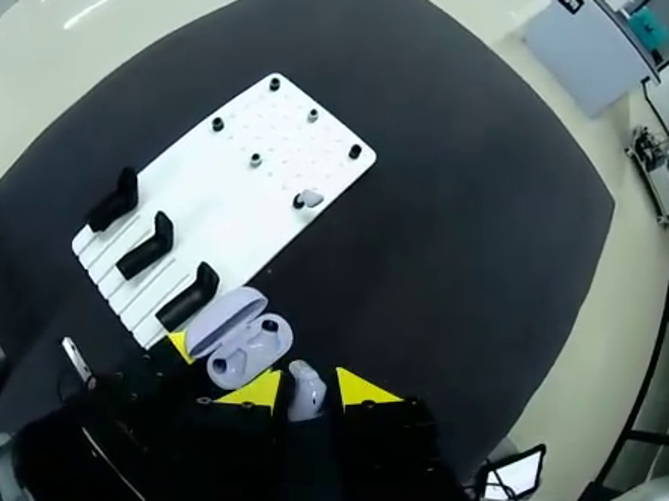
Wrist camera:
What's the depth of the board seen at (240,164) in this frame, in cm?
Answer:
29.3
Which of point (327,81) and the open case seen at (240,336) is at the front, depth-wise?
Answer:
open case seen at (240,336)
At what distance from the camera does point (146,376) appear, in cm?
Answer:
14.0
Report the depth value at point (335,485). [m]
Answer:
0.247
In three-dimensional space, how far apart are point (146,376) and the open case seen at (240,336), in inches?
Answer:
2.4
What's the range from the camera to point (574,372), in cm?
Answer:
115.5
